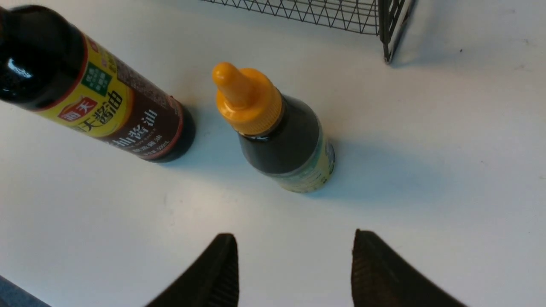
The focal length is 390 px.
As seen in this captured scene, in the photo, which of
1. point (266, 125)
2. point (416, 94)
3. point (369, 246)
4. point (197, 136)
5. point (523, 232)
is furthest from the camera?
point (197, 136)

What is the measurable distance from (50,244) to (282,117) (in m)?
0.35

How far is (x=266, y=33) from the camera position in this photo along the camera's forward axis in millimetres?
415

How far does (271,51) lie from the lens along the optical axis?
40.8 centimetres

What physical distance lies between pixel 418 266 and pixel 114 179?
320 mm

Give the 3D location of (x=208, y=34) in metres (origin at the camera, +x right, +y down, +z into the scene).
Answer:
(-0.082, -0.143, 0.439)

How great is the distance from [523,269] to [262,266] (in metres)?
0.21

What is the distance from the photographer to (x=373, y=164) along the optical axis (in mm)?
344

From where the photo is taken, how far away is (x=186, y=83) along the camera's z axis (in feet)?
1.41

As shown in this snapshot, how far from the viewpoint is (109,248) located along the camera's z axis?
40.4 centimetres

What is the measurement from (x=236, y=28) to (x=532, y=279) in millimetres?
361

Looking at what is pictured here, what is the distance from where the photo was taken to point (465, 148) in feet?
1.07

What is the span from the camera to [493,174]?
12.34 inches

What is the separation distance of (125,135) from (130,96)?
0.117 feet

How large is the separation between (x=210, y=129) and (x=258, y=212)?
0.10 meters

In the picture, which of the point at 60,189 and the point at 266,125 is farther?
the point at 60,189

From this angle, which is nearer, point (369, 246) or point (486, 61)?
point (369, 246)

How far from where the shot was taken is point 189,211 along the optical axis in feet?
1.27

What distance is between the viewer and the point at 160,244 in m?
0.39

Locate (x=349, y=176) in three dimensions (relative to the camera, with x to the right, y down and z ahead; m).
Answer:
(0.061, 0.015, 0.348)

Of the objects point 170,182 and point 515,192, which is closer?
point 515,192

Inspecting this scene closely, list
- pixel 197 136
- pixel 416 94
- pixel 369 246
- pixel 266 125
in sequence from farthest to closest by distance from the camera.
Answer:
1. pixel 197 136
2. pixel 416 94
3. pixel 266 125
4. pixel 369 246

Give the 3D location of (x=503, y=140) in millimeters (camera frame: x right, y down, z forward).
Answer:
(181, -17, 318)
